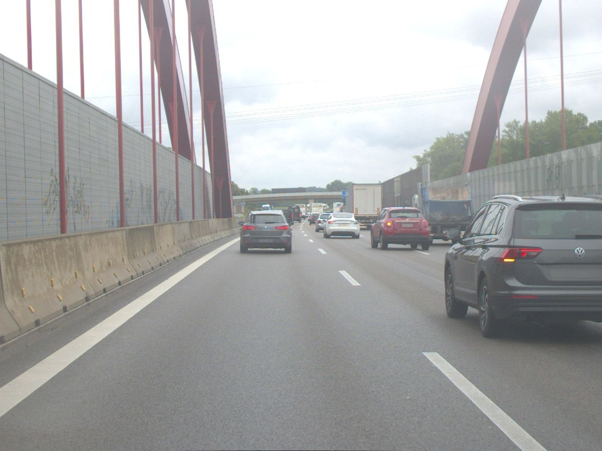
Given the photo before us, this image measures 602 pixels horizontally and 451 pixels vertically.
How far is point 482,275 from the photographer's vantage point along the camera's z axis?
15632 mm

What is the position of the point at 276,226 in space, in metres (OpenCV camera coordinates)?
(-0.79, 0.02, 41.07)

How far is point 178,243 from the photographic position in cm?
3510

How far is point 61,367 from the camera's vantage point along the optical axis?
11934 millimetres

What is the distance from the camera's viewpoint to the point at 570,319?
41.8 ft

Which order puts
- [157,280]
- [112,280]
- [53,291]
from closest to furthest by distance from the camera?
[53,291] → [112,280] → [157,280]

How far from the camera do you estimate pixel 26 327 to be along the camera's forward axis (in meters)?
13.9

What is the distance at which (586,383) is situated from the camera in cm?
1108

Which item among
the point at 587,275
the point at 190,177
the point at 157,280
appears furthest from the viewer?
the point at 190,177

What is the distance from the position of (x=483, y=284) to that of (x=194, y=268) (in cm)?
1640

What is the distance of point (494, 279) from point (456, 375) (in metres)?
3.36

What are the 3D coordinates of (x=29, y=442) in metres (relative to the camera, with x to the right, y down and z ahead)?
(-1.73, 1.37, 8.21)

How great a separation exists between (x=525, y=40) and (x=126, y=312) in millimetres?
65192

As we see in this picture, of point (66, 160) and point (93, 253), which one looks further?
point (66, 160)

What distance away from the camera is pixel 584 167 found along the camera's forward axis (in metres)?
58.9

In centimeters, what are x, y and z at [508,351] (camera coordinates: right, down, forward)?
(216, 130, 1346)

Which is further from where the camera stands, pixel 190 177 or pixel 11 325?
pixel 190 177

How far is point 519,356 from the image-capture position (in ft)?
43.2

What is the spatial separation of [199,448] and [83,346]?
5.91 meters

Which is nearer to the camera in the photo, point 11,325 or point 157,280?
point 11,325

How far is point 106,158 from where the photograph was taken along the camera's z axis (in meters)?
40.0

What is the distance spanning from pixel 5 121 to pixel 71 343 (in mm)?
12751

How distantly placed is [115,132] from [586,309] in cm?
3074
